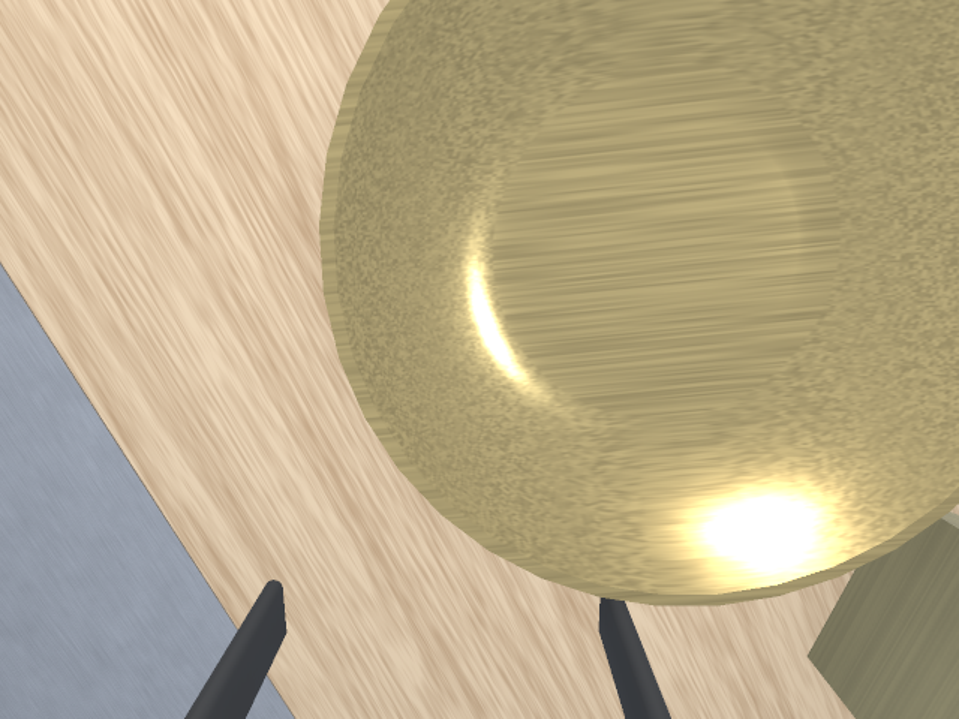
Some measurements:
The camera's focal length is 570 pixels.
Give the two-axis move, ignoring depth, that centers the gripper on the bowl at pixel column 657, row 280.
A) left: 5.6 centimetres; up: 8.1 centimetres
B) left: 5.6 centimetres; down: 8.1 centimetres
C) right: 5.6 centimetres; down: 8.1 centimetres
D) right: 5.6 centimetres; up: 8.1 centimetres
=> D
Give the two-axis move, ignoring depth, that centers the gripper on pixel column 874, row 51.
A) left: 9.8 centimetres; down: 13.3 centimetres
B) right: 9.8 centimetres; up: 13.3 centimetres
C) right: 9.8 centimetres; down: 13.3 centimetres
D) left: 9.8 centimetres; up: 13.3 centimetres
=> B
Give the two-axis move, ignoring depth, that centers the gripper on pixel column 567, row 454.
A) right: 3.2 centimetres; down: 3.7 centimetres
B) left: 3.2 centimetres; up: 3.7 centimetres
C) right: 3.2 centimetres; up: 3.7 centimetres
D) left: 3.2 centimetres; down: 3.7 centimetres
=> C
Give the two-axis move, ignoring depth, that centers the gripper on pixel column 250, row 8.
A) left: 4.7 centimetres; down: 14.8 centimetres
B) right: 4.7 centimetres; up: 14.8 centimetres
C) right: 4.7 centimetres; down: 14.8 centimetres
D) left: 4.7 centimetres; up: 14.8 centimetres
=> D
